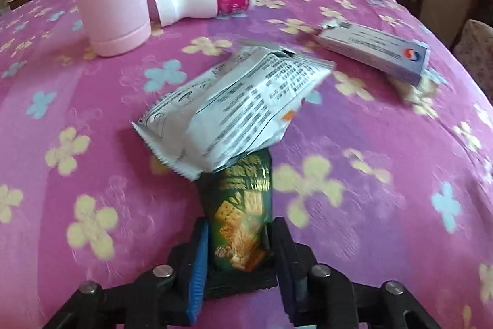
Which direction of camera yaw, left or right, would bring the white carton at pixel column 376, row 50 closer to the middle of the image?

Right

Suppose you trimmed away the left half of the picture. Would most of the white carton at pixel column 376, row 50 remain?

Yes

